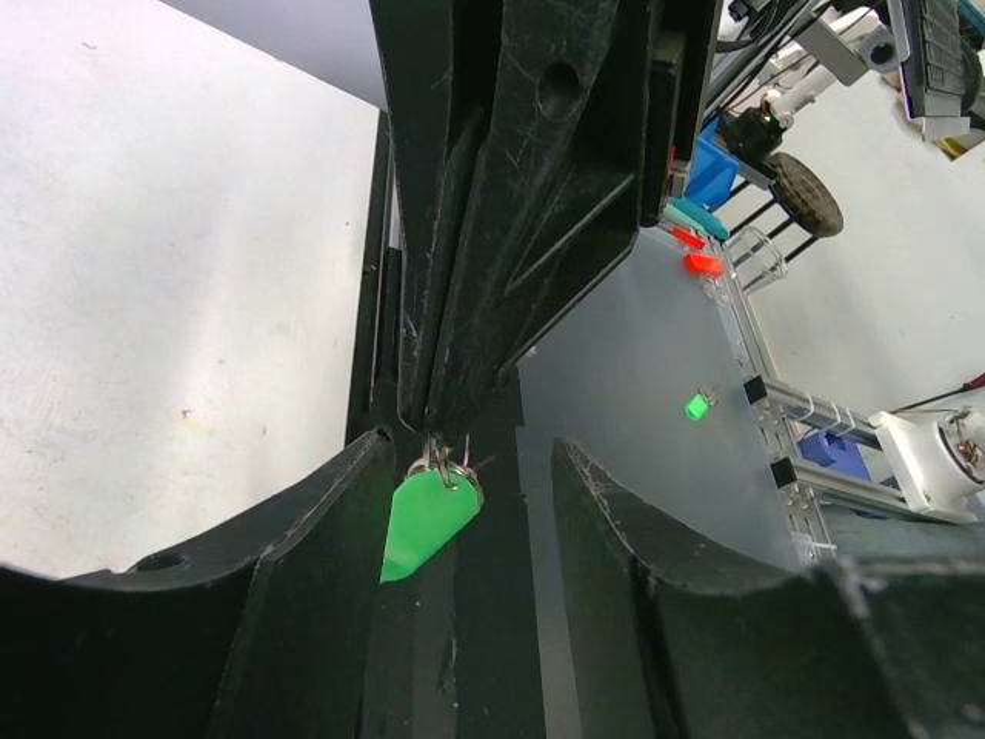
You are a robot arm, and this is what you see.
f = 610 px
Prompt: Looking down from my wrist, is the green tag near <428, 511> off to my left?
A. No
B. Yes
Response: B

